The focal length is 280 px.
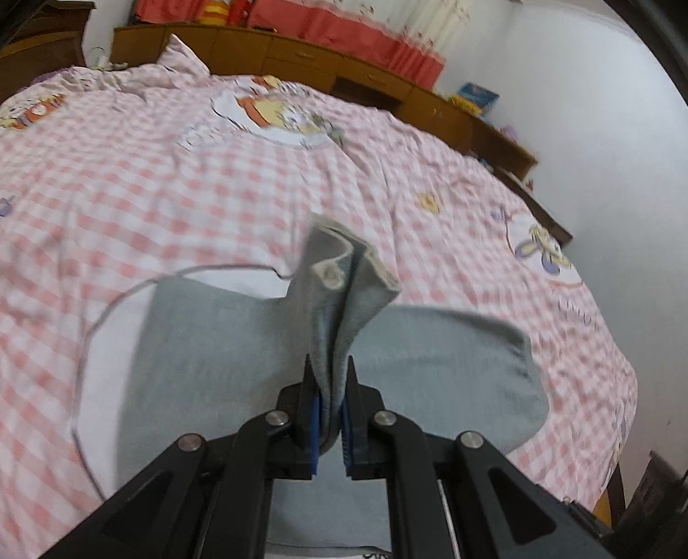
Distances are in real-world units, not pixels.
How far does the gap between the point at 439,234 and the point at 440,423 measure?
0.312m

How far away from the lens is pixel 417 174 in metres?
0.529

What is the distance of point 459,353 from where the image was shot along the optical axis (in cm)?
27.3

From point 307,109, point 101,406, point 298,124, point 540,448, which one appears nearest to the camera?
point 101,406

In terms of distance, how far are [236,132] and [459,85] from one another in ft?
9.320

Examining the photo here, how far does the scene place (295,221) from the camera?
320mm

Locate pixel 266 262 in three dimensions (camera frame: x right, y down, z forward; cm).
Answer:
(-7.7, -1.8, 27.5)

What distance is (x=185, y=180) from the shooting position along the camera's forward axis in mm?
285

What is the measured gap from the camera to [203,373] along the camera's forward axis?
0.165 m

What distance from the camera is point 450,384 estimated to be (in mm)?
245

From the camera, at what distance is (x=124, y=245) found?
20.8 cm

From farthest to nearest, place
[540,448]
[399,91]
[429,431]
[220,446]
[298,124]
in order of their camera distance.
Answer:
[399,91] > [298,124] > [540,448] > [429,431] > [220,446]

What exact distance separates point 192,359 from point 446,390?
22.0 centimetres

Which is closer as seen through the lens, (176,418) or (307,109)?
(176,418)

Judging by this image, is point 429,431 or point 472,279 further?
point 472,279

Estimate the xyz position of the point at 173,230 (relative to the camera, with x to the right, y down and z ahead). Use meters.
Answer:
(-0.175, -0.052, 0.249)

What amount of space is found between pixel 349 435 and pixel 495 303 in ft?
1.293

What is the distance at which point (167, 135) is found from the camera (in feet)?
1.078

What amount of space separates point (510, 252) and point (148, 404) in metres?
0.667

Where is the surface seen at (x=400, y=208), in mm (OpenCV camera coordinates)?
(92, -115, 441)

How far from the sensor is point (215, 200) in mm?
291

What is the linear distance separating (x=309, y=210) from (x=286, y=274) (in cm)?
10.3

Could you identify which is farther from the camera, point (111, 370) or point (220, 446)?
point (111, 370)
